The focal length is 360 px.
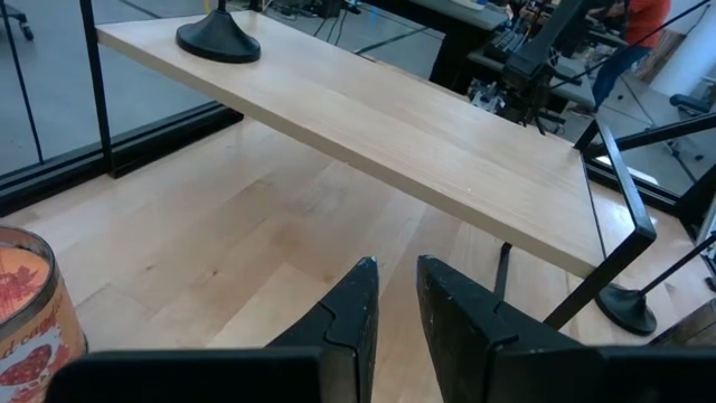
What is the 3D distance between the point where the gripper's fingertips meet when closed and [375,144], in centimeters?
15.4

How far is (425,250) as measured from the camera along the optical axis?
0.408m

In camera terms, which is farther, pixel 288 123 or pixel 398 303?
pixel 398 303

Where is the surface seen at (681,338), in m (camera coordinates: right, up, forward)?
(0.301, -0.125, 0.336)

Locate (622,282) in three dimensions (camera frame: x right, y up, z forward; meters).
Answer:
(0.339, -0.101, 0.464)

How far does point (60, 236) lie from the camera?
0.297 meters

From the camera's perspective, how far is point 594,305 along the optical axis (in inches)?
16.40

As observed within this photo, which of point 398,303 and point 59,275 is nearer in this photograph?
point 59,275

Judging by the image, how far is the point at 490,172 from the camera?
267 mm

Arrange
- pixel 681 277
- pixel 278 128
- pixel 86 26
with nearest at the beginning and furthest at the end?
pixel 278 128
pixel 86 26
pixel 681 277

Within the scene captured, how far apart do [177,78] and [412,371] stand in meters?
0.288

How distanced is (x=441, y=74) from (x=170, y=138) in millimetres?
848

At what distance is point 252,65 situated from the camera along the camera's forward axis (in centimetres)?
30.1

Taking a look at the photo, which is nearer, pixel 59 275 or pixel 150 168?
pixel 59 275

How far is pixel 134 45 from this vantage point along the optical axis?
270 millimetres

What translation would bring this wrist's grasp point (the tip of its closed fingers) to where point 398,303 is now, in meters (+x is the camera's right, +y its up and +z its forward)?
(0.025, -0.073, 0.229)

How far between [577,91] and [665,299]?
0.681 metres

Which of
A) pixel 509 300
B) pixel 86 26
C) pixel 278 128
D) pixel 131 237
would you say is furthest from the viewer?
pixel 509 300

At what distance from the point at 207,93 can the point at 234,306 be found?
165 millimetres

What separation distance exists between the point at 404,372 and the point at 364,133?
0.189m

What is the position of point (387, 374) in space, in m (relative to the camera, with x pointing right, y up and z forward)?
(0.021, -0.133, 0.282)

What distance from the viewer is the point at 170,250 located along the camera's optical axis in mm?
316

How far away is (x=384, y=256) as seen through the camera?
1.253 feet

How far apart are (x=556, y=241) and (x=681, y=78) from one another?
4784mm

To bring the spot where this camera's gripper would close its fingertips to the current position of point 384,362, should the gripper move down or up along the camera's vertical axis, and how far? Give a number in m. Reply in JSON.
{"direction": "down", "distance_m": 0.107}

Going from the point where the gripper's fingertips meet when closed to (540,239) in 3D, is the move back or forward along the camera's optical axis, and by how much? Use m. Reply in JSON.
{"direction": "forward", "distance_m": 0.107}

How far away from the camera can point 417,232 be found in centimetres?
42.9
